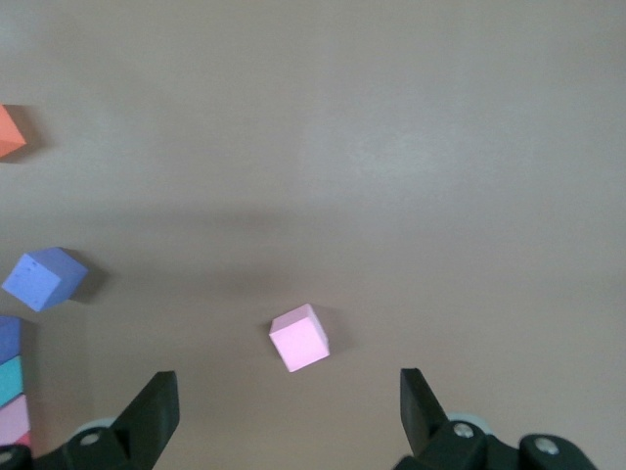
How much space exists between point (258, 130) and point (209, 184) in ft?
0.344

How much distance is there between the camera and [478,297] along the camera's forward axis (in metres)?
0.561

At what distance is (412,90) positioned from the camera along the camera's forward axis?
0.525 metres

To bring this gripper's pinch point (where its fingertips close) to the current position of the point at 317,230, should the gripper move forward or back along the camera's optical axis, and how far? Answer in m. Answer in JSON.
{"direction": "forward", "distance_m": 0.389}

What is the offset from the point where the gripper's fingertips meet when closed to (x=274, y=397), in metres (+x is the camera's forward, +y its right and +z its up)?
(0.425, -0.053, -0.191)

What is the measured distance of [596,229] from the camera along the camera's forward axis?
544mm

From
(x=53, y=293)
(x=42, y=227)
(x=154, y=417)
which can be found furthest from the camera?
(x=42, y=227)

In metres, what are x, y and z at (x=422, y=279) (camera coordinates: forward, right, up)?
(0.559, 0.158, -0.063)

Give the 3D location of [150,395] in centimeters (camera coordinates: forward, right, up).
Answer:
(12.8, -5.6, -5.4)

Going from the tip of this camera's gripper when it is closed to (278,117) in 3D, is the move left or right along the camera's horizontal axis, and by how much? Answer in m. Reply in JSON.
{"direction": "left", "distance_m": 0.041}

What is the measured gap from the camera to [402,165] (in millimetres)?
538

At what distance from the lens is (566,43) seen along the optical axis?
1.681ft

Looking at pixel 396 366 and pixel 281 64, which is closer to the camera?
pixel 281 64

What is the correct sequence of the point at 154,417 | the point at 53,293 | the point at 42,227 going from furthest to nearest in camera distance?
the point at 42,227 → the point at 53,293 → the point at 154,417

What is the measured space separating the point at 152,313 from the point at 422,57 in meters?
0.542

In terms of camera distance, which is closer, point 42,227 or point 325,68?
point 325,68

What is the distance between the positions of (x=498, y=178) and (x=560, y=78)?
0.517ft

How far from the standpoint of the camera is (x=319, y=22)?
1.691 ft

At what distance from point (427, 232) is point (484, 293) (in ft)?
0.415

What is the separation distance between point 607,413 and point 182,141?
30.10 inches

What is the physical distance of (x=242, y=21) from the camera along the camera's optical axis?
1.697 ft

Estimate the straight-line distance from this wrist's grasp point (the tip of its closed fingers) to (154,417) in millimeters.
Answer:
57

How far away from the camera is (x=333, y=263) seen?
22.01 inches

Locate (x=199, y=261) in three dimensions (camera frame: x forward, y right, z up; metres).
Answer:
(0.563, -0.173, -0.038)

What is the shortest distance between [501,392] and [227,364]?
1.397 feet

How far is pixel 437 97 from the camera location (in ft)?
1.723
